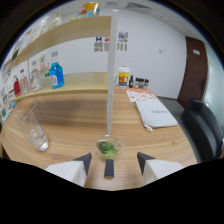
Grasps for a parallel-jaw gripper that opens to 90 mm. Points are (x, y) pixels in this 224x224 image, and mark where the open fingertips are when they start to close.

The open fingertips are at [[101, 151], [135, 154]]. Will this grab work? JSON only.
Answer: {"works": false, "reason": "finger_hits_object"}

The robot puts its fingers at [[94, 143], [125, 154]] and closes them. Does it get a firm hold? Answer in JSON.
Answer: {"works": true}

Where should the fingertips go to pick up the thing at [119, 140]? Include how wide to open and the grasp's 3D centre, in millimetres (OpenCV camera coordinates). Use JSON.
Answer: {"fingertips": [[92, 148], [123, 156]], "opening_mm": 84, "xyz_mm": [-11, 103, 209]}

